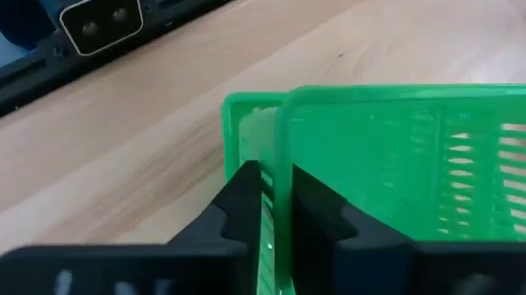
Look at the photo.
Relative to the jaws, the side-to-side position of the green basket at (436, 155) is 86mm to the right.
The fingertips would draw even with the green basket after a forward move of 47mm.
